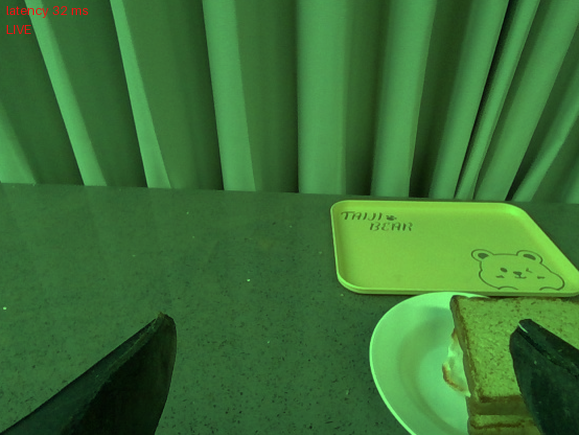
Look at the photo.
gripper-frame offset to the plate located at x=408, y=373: Right by 87 millimetres, down by 223 millimetres and forward by 190 millimetres.
